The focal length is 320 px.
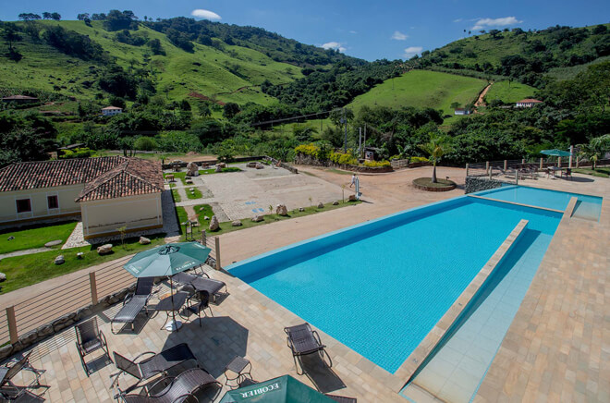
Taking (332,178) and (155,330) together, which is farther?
(332,178)

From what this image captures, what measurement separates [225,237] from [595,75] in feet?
207

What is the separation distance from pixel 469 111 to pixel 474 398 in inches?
2949

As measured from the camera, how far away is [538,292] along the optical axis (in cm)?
899

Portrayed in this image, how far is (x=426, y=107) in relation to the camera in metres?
72.6

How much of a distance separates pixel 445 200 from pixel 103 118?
69.8 m

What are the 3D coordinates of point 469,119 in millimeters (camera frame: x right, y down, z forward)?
(28603, -14261, 56125)

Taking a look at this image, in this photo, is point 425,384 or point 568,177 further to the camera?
point 568,177

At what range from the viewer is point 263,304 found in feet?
28.8

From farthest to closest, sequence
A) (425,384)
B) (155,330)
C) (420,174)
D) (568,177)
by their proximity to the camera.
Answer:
(420,174), (568,177), (155,330), (425,384)

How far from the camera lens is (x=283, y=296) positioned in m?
10.4

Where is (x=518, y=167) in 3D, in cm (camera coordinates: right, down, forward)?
(1786, -283, 2698)

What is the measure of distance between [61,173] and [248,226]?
40.3 feet

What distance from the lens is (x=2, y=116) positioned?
41.2 m

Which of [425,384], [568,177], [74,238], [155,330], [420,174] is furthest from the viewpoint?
[420,174]

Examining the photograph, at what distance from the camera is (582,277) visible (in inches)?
384

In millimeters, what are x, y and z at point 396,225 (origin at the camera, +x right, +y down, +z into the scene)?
(4719, 1222, 16688)

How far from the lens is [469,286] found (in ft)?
31.0

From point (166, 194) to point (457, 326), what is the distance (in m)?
21.1

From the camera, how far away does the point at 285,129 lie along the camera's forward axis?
70125mm

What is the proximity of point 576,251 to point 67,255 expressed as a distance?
20072 millimetres

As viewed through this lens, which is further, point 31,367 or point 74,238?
point 74,238

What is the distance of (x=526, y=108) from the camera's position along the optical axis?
59.3 m
